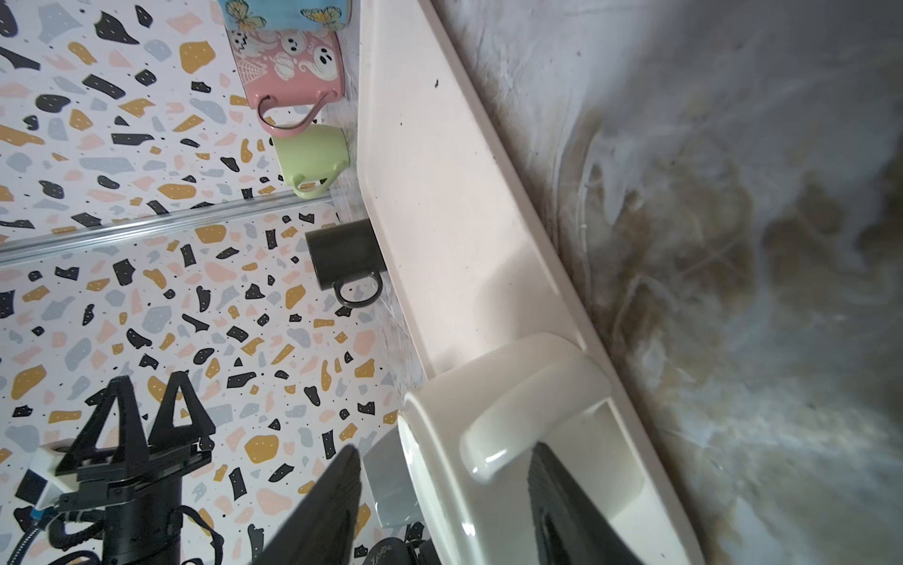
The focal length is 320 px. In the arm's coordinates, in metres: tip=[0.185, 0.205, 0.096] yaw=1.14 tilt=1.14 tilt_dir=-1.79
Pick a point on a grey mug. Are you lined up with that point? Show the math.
Grey mug: pixel (389, 481)
Going straight down, the gripper lands at: (609, 372)
Offset right in the picture ≈ -0.076 m
Offset up in the picture ≈ -0.173 m
Picture right, in the arm's axes = (cos(yaw), sin(yaw)) = (cos(1.14), sin(1.14)) = (0.418, 0.909)
Picture up, in the arm's axes = (-sin(yaw), cos(yaw)) = (-0.909, 0.418)
Move = offset right × picture right + offset up × picture up = -0.076 × (0.418, 0.909) + (-0.173) × (-0.909, 0.418) = (0.125, -0.141) m
Goal = tip + move = (0.185, 0.205) + (0.125, -0.141) = (0.310, 0.064) m
Length of the move = √(0.125² + (-0.141)²) = 0.188 m
Lined up (within 0.02 m)? 0.188 ≥ 0.02, so no
